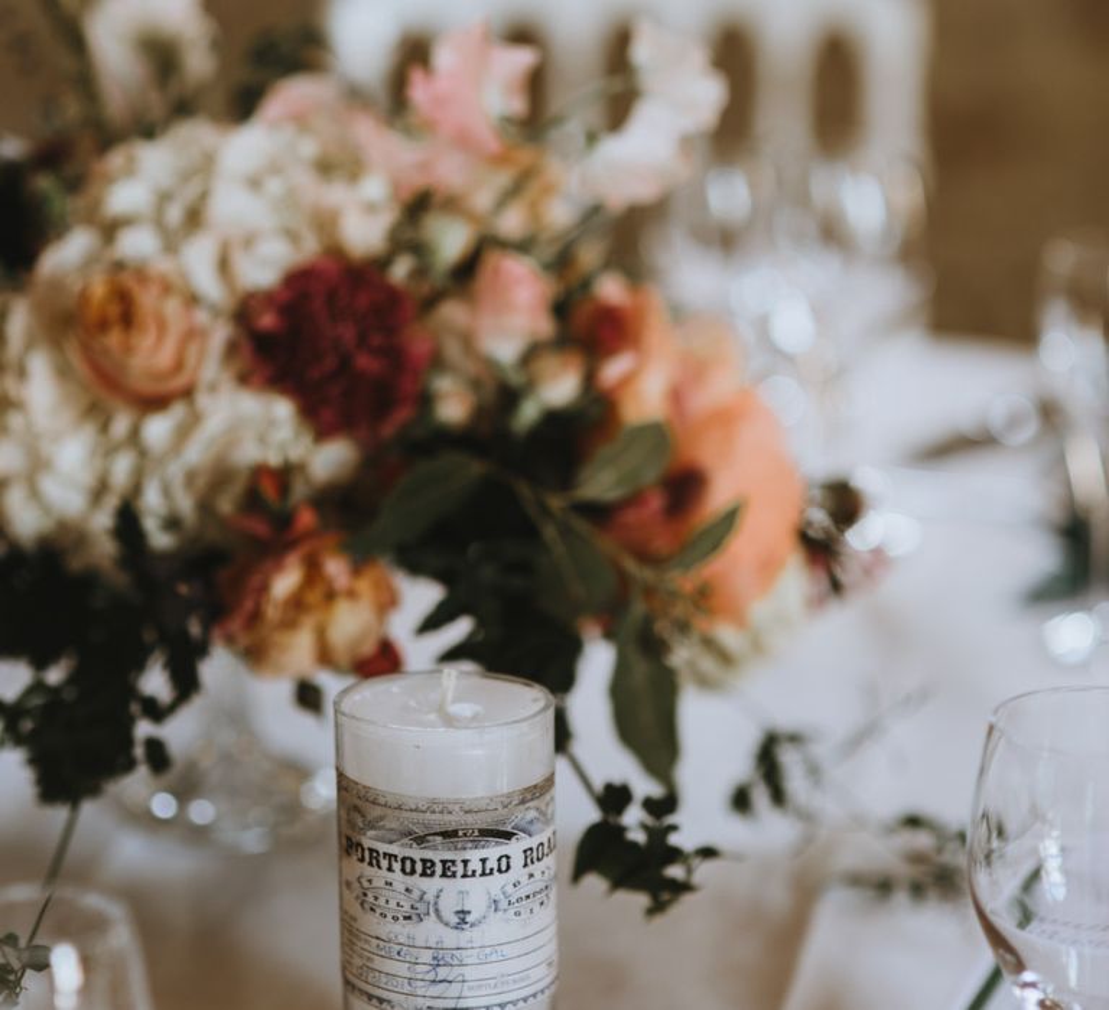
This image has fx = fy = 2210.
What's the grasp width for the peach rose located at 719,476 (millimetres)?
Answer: 78 millimetres
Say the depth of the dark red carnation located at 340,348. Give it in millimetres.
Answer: 835 millimetres
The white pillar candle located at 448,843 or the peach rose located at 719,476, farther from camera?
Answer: The peach rose
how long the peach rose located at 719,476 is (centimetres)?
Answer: 12.6 centimetres
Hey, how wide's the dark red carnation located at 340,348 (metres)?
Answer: 0.070 metres
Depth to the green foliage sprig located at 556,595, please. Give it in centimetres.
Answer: 85.2 centimetres
